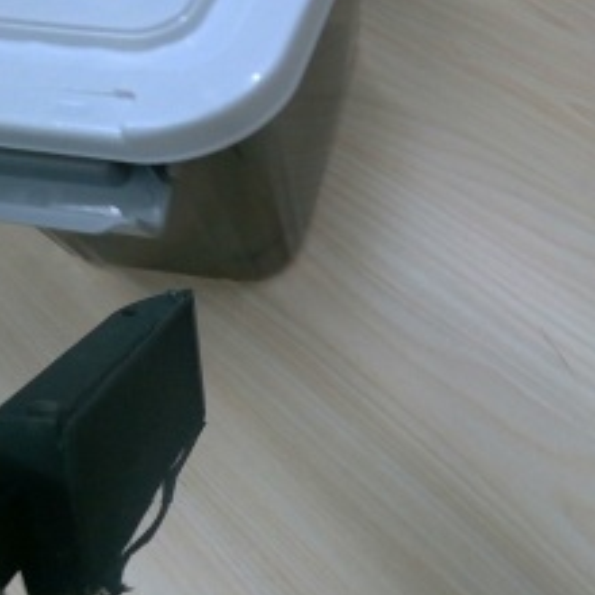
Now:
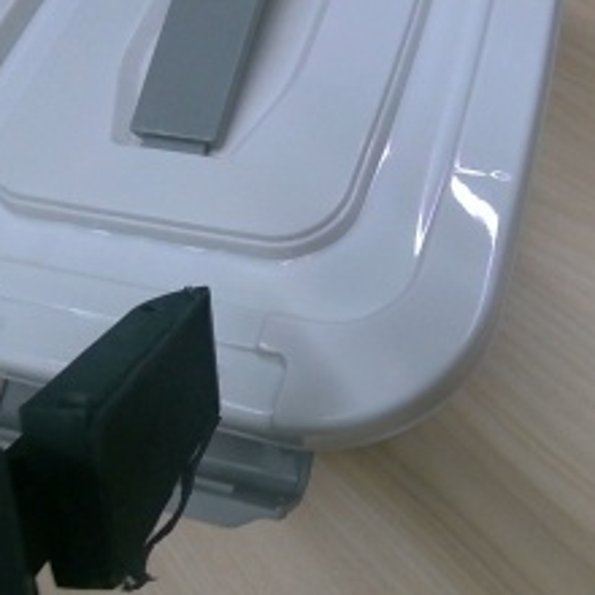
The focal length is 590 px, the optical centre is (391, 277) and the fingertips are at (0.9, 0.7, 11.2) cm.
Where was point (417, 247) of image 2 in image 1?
[239, 27]
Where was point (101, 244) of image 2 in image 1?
[3, 47]
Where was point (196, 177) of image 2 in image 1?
out of view
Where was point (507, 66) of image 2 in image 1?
out of view
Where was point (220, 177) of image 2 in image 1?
out of view
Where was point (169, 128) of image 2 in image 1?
out of view
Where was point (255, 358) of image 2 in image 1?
[114, 98]
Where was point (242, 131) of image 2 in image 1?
out of view
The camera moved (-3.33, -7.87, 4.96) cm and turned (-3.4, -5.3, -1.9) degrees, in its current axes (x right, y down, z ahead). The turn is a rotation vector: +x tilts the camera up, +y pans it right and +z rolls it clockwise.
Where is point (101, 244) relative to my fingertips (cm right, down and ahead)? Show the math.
Same point in image 1: (3, 47)
Lens distortion: small
Corrected for the turn = (3, 47) rotated by (3.4, 5.3, 1.9) degrees = (76, 8)
Disparity in y = 8 - 244 = -236 px
Pixels from centre = 8 - 277 = -269 px
Depth = (focal length * move down - pixels from centre * move ahead) / disparity = (590 * (-7.87) - (-269) * 4.96) / (-236) = (-4643.3 - (-1334.24)) / (-236) = -3309.06 / (-236) = 14.0 cm
Right of the camera = (x - centre x) * depth / focal length = (101 - 391) * 14.0 / 590 = -6.9 cm
Down from the camera = (y - centre y) * depth / focal length = (244 - 277) * 14.0 / 590 = -0.8 cm
From the fingertips = (right, down, depth) - fingertips = (-6.9, -0.8, 14.0) - (0.9, 0.7, 11.2) = (-7.8, -1.5, 2.8) cm
If I closed now, would that point be between the fingertips? no
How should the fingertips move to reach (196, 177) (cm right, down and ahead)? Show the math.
Same point in image 1: out of view, so can't triangulate
Depth by eye: about 14.9 cm
Right of the camera = (x - centre x) * depth / focal length = (196 - 391) * 14.9 / 590 = -4.9 cm
Down from the camera = (y - centre y) * depth / focal length = (177 - 277) * 14.9 / 590 = -2.5 cm
From the fingertips = (right, down, depth) - fingertips = (-4.9, -2.5, 14.9) - (0.9, 0.7, 11.2) = (-5.8, -3.2, 3.7) cm
If I closed now, would that point be between the fingertips? no
